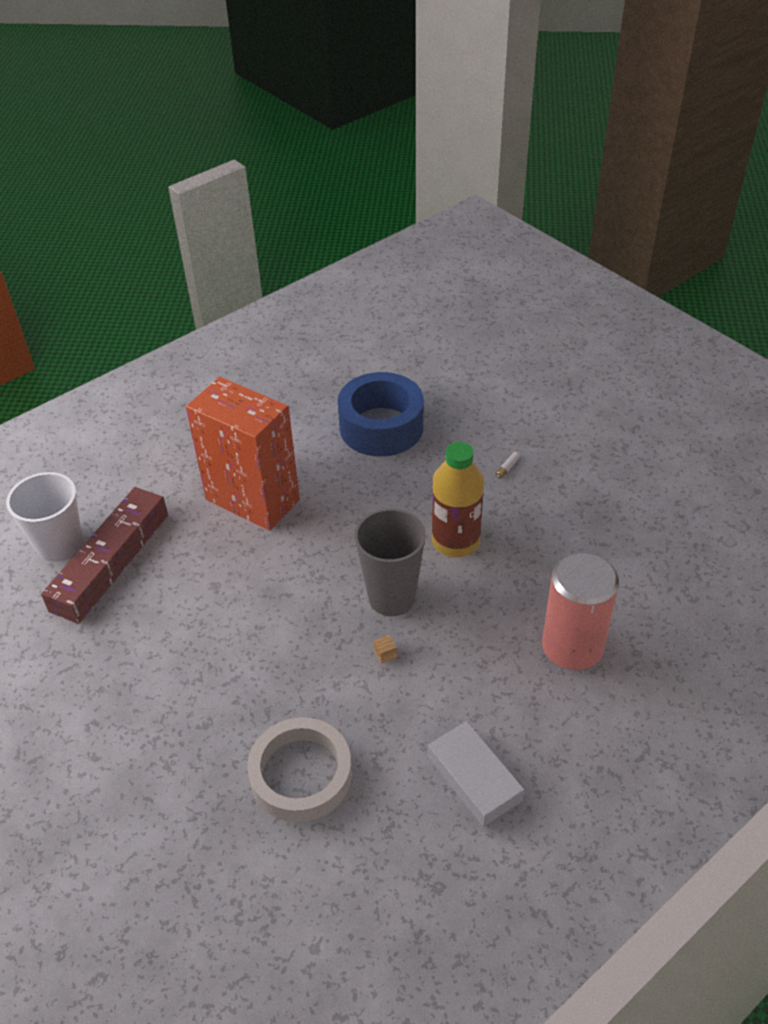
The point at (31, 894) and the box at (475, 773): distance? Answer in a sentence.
I'd say 16.7 in.
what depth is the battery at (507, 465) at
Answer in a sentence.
The battery at (507, 465) sits about 51.1 in away.
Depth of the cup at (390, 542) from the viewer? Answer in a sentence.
It's roughly 45.1 in from the lens.
